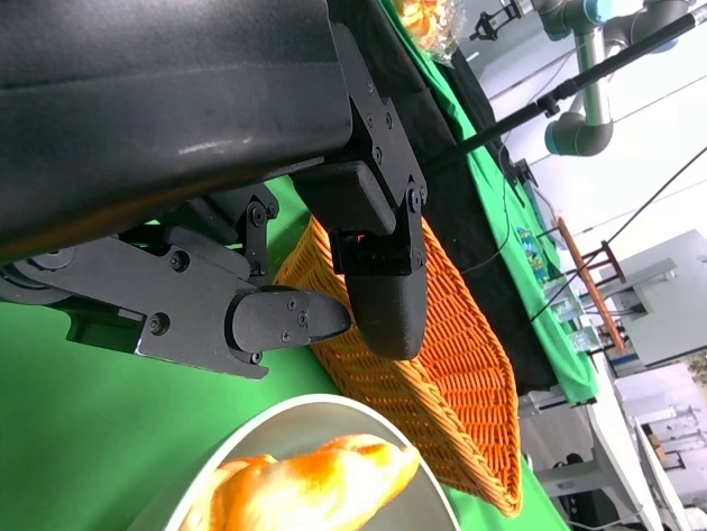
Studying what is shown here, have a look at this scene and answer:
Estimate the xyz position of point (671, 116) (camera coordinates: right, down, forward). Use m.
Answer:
(1.179, -0.553, 1.584)

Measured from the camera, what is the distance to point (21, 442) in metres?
0.18

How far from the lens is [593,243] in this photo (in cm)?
181.8

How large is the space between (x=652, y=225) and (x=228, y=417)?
6.399 ft

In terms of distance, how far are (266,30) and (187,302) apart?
0.206 feet

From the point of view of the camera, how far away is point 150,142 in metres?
0.07

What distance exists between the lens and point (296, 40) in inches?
3.39

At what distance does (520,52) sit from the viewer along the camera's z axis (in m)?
1.49

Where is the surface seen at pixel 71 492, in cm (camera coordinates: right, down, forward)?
(-11.7, 9.4, 18.2)

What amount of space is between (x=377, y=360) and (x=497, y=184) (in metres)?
0.75

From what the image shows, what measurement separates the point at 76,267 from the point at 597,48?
140.0cm

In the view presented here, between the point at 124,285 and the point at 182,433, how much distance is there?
17.0 centimetres

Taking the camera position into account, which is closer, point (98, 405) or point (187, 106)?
point (187, 106)

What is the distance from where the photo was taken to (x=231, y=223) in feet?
0.46

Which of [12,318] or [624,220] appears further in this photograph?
[624,220]

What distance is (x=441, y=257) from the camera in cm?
44.5

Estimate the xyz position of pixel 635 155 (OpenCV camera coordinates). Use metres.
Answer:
(1.092, -0.426, 1.660)

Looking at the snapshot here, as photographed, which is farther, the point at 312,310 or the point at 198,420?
the point at 198,420

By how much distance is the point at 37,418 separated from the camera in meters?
0.18

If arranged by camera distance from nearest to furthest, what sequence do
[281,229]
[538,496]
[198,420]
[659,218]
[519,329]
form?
1. [198,420]
2. [281,229]
3. [538,496]
4. [519,329]
5. [659,218]

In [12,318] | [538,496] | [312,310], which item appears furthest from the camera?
[538,496]

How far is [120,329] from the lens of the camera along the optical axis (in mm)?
99

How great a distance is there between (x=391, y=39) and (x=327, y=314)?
0.72m
